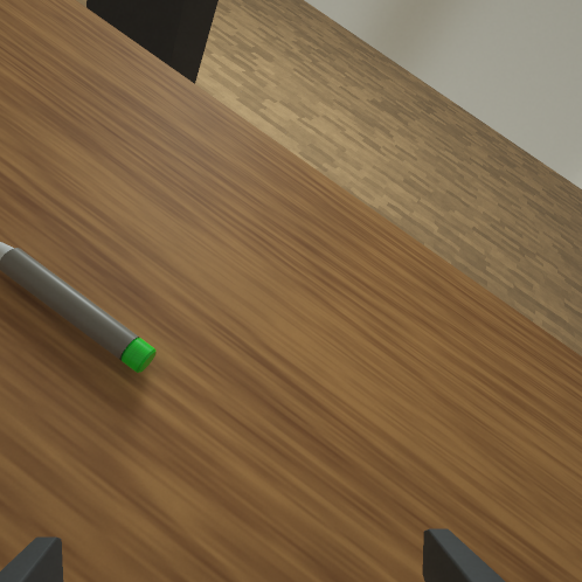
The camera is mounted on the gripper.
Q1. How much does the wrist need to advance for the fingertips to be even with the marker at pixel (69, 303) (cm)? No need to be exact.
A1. Roughly 12 cm.

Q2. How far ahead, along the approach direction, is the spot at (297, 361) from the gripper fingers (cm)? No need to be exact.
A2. Roughly 16 cm.

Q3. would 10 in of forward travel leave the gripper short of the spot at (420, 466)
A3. No.

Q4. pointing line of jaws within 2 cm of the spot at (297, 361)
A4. No.

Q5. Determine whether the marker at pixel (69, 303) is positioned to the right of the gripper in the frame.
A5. No.

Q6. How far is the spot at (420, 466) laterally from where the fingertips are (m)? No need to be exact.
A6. 0.10 m to the right.

